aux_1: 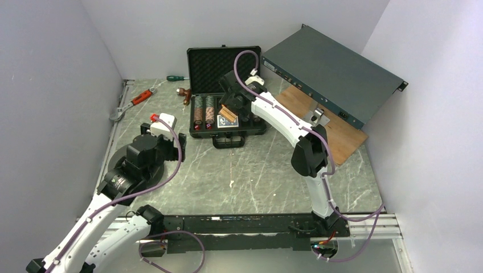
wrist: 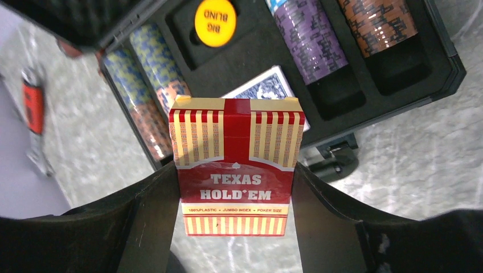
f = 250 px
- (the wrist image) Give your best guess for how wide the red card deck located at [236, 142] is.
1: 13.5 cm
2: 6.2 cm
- 2: 6.2 cm
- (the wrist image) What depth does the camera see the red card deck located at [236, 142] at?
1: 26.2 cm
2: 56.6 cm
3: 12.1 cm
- 3: 12.1 cm
